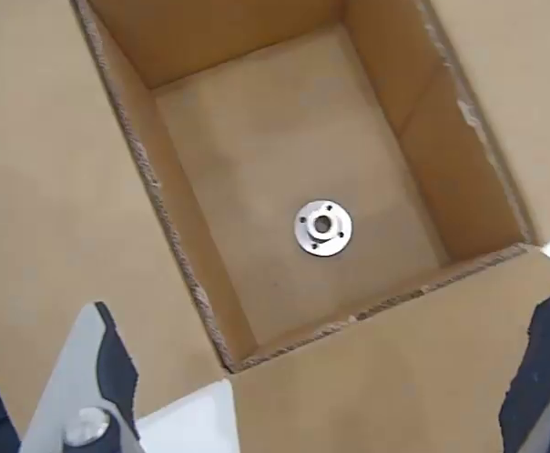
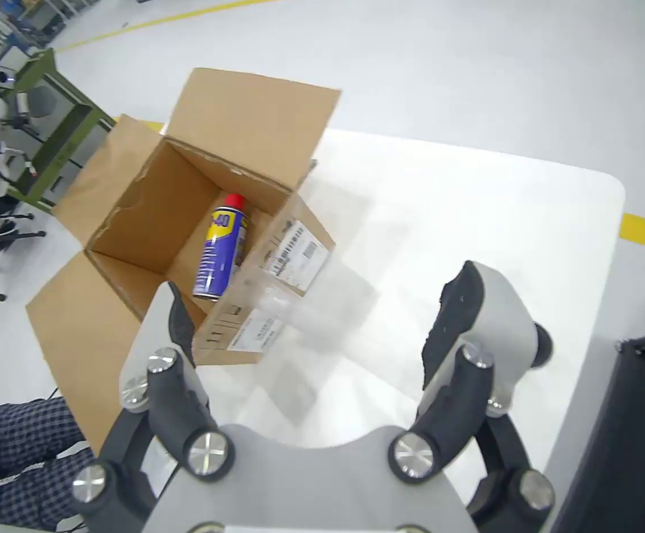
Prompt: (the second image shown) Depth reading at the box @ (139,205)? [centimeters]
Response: 45.9

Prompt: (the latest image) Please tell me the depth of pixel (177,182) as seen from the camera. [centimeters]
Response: 49.3

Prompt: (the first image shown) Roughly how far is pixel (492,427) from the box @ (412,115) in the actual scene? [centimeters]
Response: 30.0

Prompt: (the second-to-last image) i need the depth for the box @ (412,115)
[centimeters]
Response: 40.4

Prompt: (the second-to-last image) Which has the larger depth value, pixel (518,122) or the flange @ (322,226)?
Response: flange @ (322,226)

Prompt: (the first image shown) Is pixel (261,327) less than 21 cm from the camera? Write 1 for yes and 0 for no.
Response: 0

